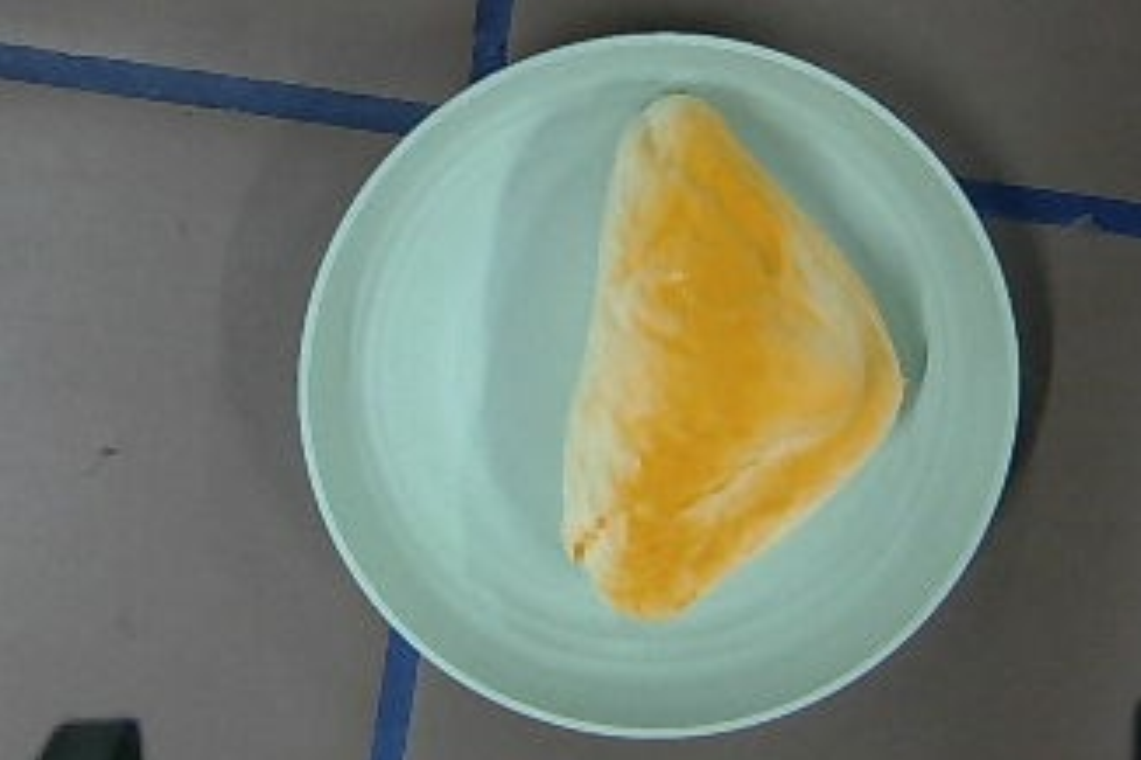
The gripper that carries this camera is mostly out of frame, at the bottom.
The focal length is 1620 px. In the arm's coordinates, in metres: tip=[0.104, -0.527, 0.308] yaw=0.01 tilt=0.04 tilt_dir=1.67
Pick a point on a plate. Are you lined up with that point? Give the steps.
Plate: at (435, 478)
Spot straight below the gripper: (558, 306)
Offset right in the picture ≈ -0.036 m
Offset up in the picture ≈ -0.050 m
Picture right, in the arm's axes = (cos(yaw), sin(yaw)) = (cos(0.01), sin(0.01)) = (1.000, 0.010)
Picture up, in the arm's axes = (-sin(yaw), cos(yaw)) = (-0.010, 1.000)
Move = offset right · picture right + offset up · picture up = -0.036 · (1.000, 0.010) + (-0.050) · (-0.010, 1.000) = (-0.035, -0.050) m
New position = tip + move = (0.104, -0.527) + (-0.035, -0.050) = (0.069, -0.577) m
Length of the move = √((-0.035)² + (-0.050)²) = 0.061 m
Lined up (within 0.02 m)? 0.061 ≥ 0.02, so no
